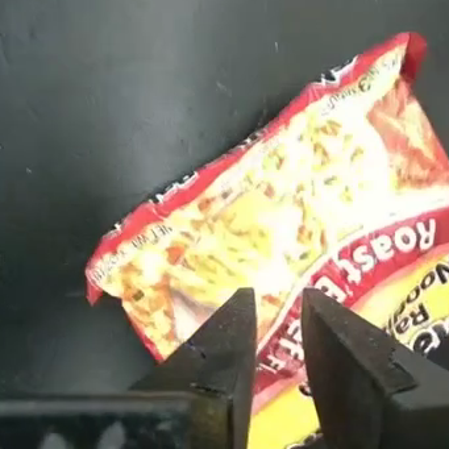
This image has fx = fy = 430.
<question>How far from the tips of my gripper is the packet? Tell me briefly.</question>
<answer>The packet is 0.035 meters away.</answer>
